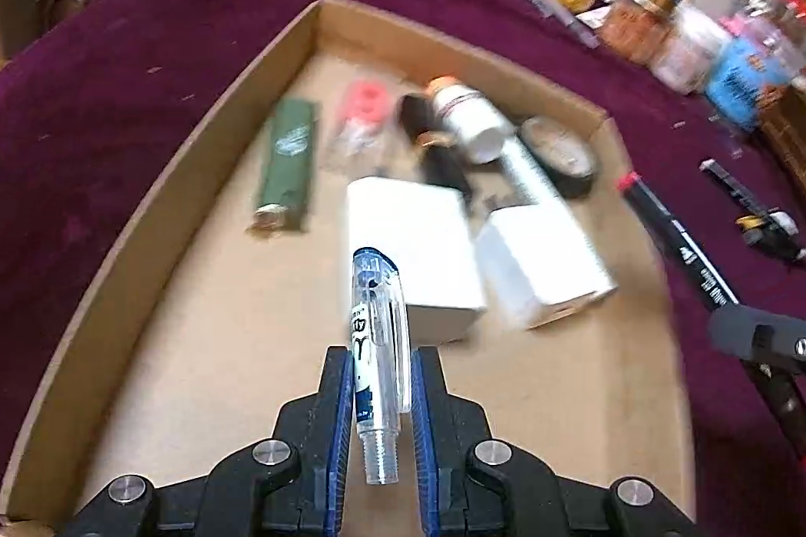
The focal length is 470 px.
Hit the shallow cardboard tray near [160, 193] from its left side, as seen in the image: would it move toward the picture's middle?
yes

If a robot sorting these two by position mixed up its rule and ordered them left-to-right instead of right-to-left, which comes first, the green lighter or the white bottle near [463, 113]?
the green lighter

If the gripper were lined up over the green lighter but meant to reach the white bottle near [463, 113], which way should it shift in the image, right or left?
right

